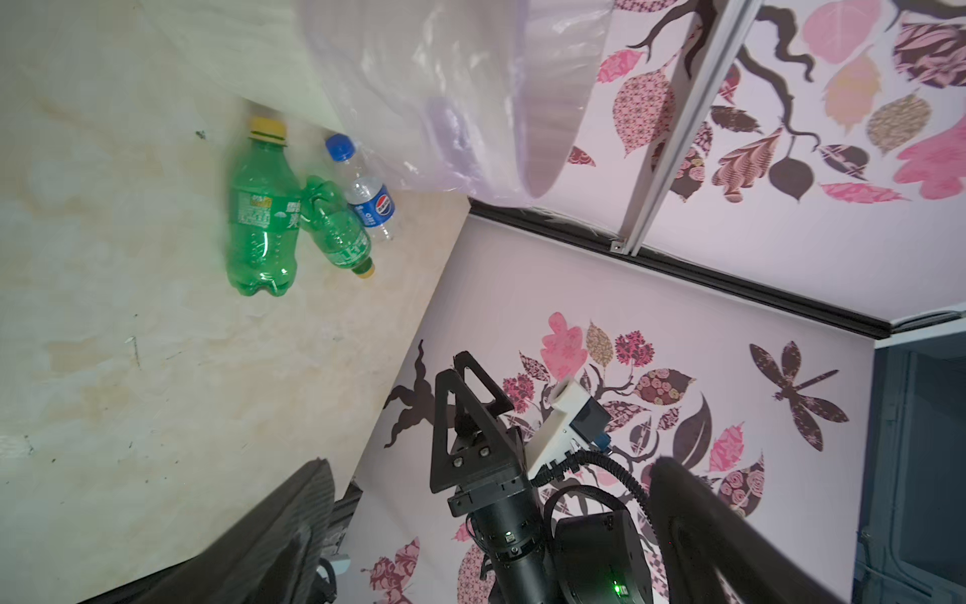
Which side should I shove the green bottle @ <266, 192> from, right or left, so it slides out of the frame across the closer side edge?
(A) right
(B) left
(A)
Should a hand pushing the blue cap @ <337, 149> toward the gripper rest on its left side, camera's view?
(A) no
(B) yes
(B)
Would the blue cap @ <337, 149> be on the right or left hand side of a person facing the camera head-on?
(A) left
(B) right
(B)
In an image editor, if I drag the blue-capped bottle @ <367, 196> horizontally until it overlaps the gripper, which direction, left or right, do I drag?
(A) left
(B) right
(B)
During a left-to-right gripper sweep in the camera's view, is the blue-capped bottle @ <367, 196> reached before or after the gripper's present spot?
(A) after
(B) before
(B)
